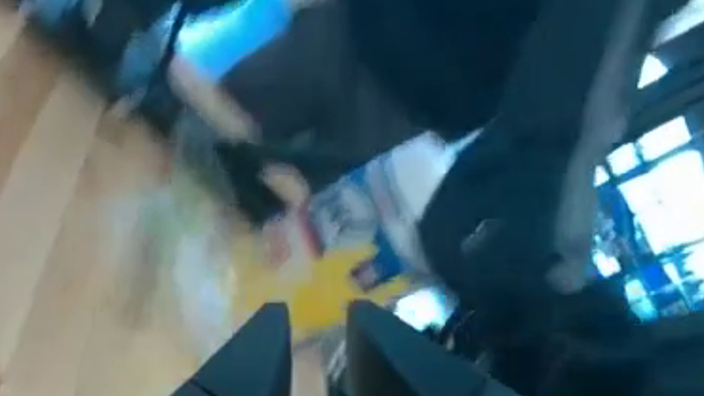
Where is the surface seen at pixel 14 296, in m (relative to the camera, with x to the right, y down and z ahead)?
(-0.189, 0.055, 0.321)

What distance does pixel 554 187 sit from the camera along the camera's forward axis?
238mm

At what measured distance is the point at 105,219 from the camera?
1.398 feet

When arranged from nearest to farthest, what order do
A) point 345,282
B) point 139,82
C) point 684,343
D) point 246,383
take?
point 246,383, point 684,343, point 345,282, point 139,82

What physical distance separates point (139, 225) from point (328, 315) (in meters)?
0.160

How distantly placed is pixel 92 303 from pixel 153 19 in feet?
0.807

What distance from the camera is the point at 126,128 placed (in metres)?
0.512

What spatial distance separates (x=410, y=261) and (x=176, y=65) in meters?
0.309

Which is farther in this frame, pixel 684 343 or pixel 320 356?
pixel 320 356

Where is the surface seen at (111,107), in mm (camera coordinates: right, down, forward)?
(-205, -77, 505)

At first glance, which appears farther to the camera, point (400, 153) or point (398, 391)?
point (400, 153)

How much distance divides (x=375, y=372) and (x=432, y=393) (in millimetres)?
15

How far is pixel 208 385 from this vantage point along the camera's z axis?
0.070 m

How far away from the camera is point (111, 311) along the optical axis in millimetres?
384

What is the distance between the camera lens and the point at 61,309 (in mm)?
348

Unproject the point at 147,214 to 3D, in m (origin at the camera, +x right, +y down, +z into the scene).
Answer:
(-0.164, 0.013, 0.477)

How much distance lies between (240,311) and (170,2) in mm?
252

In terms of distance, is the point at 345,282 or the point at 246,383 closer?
the point at 246,383

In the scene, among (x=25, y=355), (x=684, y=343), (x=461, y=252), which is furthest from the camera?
(x=25, y=355)

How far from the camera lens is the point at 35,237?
358mm

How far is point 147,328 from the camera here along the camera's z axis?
0.409 m

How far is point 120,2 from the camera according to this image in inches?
18.68
